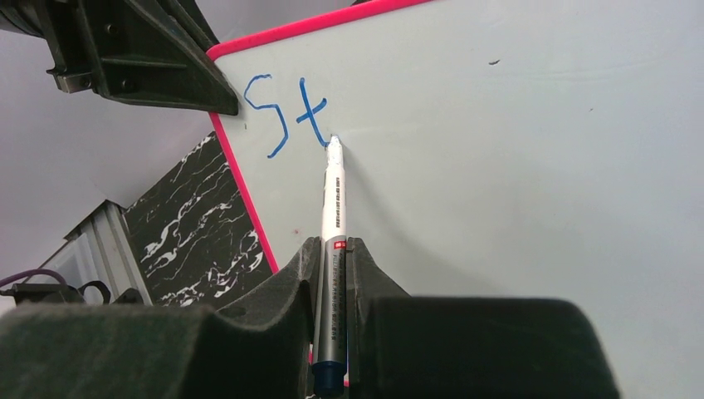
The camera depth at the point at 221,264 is 453 mm.
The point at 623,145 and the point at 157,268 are 528 mm apart.
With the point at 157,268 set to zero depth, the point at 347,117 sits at -307 mm.
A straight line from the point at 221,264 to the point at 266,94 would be 313 mm long.
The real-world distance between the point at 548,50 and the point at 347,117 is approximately 94 mm.
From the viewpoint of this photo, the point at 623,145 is 148 mm away.
